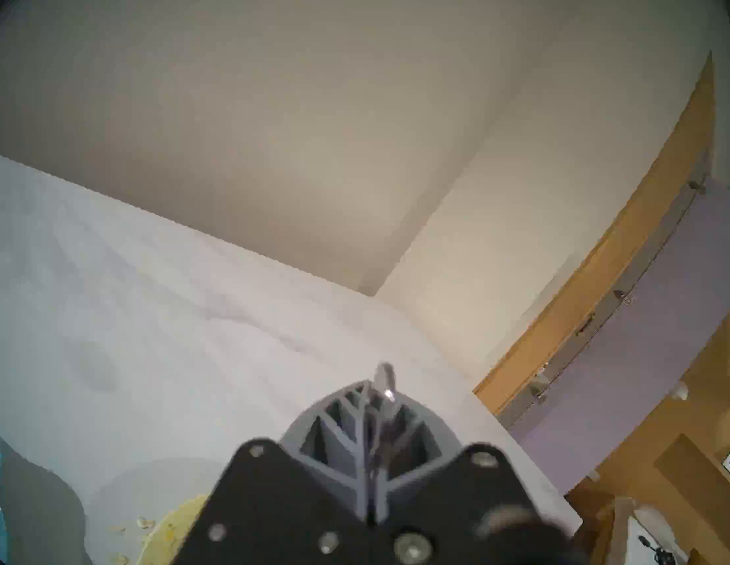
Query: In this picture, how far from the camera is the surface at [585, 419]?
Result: 159.9 cm
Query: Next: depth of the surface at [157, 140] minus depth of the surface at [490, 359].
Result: -30.7 cm
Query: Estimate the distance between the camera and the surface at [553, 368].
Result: 168.4 cm
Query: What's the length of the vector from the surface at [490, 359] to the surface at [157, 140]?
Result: 112.6 cm
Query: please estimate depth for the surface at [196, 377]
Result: 37.7 cm
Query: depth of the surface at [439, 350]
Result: 109.8 cm
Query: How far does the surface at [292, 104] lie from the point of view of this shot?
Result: 81.8 cm
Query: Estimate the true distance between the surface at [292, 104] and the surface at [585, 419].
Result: 204.3 cm
